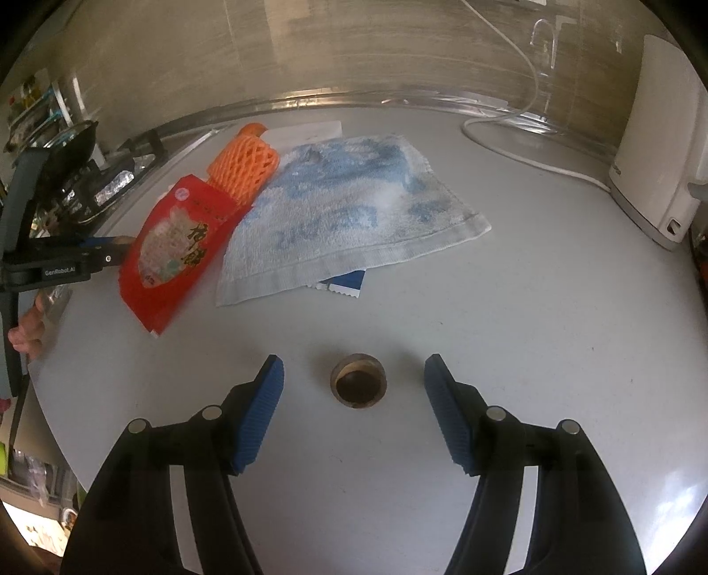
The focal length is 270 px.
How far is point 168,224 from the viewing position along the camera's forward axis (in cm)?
17.6

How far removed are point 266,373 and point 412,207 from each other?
15.6 cm

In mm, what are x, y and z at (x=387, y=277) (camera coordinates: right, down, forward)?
(20, -8, 158)

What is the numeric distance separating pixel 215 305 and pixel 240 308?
19 millimetres

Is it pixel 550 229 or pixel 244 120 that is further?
pixel 244 120

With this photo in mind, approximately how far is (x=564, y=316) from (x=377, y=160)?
181 mm

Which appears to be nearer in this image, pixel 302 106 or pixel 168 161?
pixel 168 161

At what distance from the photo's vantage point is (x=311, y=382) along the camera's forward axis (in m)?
0.124

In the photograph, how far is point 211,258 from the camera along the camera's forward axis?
168mm

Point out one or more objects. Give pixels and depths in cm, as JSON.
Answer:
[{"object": "blue-and-white cloth", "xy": [350, 212], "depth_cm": 16.8}, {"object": "small brown cup-shaped shell", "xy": [359, 384], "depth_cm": 11.1}]

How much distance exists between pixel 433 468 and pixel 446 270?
0.361 feet

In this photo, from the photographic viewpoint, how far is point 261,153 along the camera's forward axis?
0.183 meters

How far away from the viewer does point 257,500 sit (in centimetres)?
9.0

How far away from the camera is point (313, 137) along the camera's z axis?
258 mm

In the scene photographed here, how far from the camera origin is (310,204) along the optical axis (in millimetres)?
177

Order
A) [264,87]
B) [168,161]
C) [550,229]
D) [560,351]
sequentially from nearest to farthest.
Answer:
1. [560,351]
2. [550,229]
3. [168,161]
4. [264,87]

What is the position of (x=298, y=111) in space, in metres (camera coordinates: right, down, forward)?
(-0.096, -0.320, 0.401)

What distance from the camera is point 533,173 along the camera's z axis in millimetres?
226
